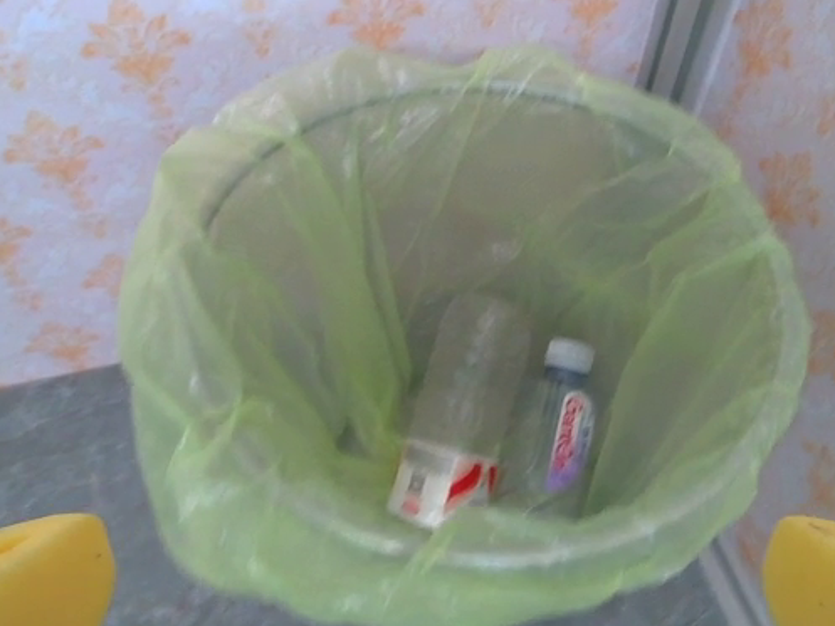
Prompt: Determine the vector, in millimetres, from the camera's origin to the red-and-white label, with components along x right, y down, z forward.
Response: 6, 116, 418

